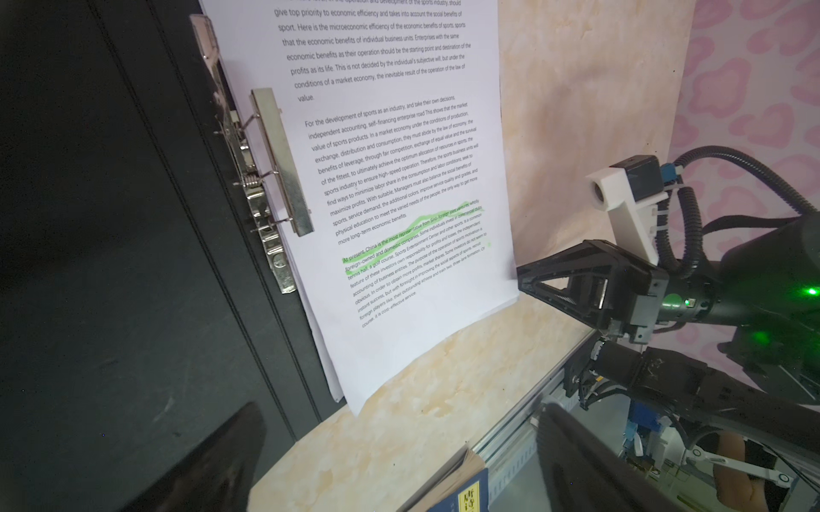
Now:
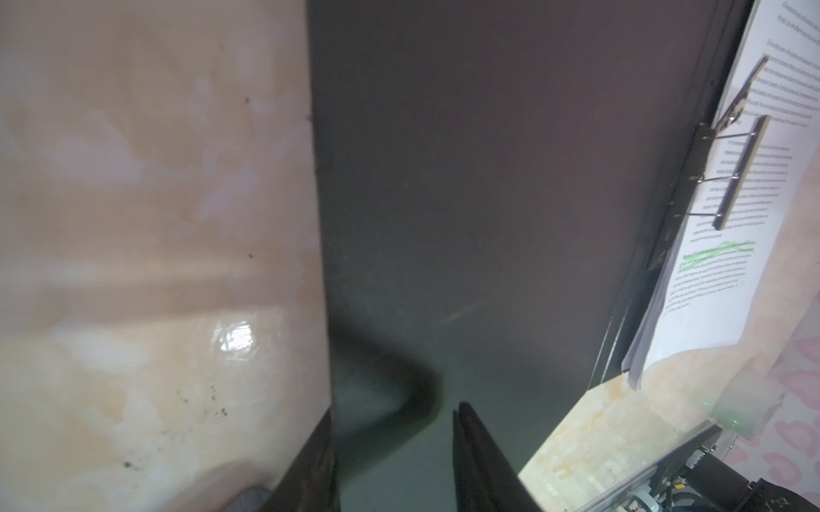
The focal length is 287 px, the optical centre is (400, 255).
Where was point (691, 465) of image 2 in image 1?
[594, 356]
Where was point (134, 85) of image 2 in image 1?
out of view
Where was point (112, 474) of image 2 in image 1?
out of view
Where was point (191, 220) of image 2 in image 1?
out of view
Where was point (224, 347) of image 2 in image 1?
out of view
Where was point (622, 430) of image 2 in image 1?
[495, 350]
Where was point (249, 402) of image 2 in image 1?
out of view
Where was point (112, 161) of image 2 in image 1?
out of view
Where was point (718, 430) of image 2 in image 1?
[613, 318]
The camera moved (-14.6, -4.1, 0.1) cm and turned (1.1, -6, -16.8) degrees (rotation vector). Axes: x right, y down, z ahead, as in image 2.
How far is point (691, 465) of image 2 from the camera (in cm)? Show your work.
In image 1: (594, 356)
Lens distortion: small, but non-square pixels can throw off triangulation
Depth ~ 47.2 cm
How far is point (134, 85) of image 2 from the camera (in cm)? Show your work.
In image 1: out of view, so can't triangulate
Depth ~ 7.8 cm
